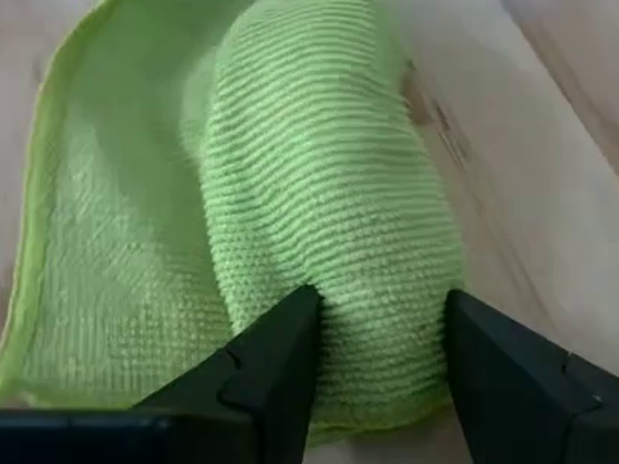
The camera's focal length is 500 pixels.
> Guess how far the spot at (108, 184) is from the lens.
(A) 5.5 cm
(B) 13.7 cm
(C) 8.6 cm
B
> What's the range from the camera to the spot at (258, 198)?
(A) 5.6 cm
(B) 11.4 cm
B
> Please tell me the depth of the spot at (193, 190) as seen from the camera.
(A) 14.1 cm
(B) 28.0 cm
A
> Am I right that the spot at (175, 339) is closer to the camera than the spot at (360, 386), or not?
(A) Yes
(B) No
B
